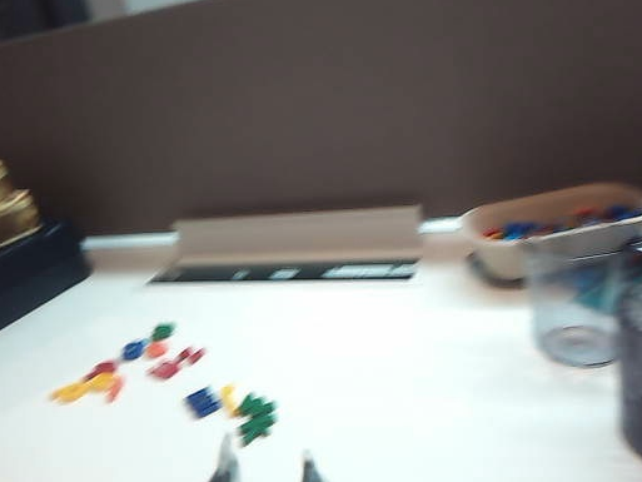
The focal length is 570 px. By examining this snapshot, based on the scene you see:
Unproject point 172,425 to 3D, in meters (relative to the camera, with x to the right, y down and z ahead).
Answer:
(-0.128, 0.158, 0.488)

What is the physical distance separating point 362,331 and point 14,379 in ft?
1.23

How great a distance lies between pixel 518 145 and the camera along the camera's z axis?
0.67 meters

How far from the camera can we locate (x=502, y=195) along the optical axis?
2.312 feet

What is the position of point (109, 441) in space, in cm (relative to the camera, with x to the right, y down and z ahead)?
(-17.9, 17.0, 48.4)

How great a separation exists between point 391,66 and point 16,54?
560mm

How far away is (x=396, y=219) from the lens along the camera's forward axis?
72.1cm

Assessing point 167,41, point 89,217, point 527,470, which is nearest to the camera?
point 527,470

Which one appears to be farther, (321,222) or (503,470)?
(321,222)

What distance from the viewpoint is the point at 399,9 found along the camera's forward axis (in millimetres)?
645

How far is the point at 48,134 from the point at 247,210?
0.34 metres

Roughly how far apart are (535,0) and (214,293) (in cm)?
49.2

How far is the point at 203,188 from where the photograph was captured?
84.7 cm

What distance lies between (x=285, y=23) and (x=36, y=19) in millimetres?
1938

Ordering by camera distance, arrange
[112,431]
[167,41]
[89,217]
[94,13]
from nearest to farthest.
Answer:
[112,431], [167,41], [89,217], [94,13]

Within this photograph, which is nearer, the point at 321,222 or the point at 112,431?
the point at 112,431

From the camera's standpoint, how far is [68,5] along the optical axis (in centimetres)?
213.2

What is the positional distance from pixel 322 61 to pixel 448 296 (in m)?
0.32

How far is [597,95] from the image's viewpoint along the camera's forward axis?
620 millimetres

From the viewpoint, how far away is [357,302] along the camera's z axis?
2.053 feet

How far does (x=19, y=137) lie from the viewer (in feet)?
3.01

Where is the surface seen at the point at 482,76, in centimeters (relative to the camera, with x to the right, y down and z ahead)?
(18.3, -18.6, 64.9)

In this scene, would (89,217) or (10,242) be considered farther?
(89,217)
